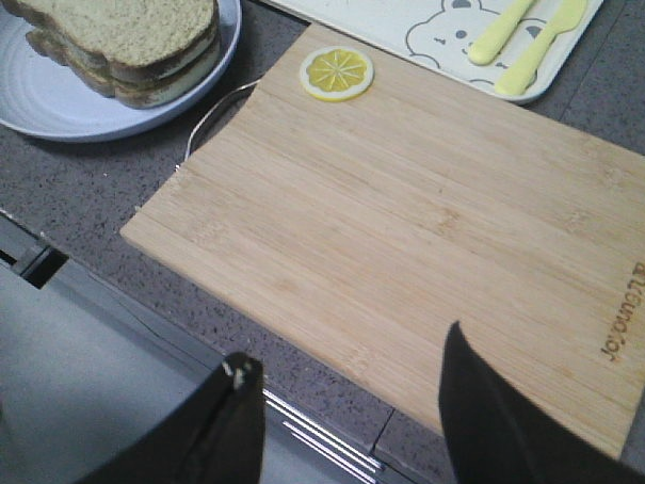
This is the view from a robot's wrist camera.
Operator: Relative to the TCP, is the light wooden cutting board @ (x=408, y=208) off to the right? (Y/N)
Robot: Y
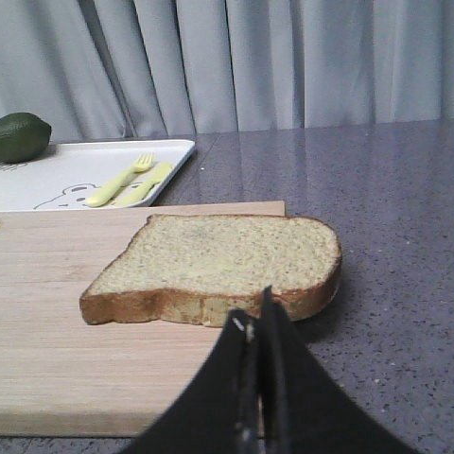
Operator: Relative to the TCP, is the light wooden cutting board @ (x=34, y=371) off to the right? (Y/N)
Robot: N
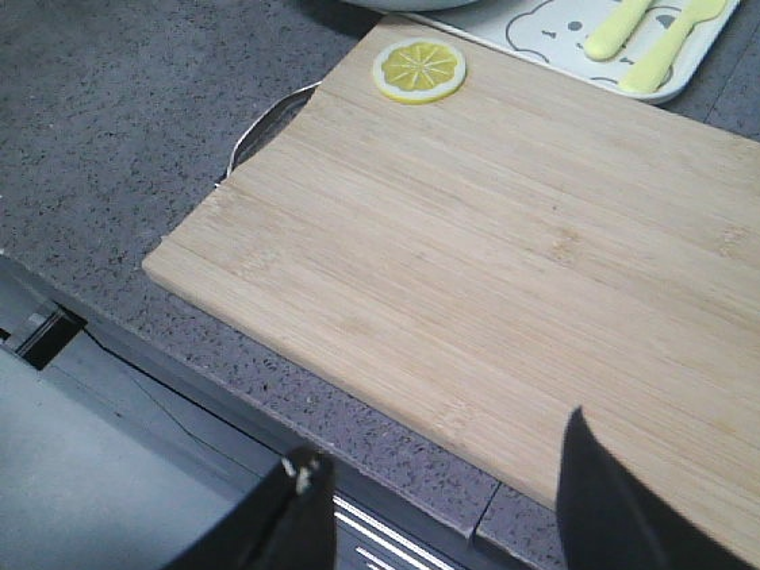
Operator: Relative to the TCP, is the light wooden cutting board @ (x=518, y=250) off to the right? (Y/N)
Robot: Y
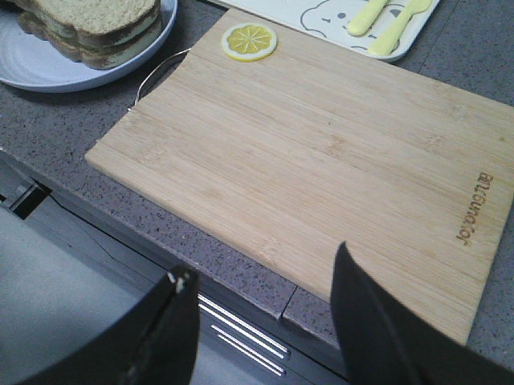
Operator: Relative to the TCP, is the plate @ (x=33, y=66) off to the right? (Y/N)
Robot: N
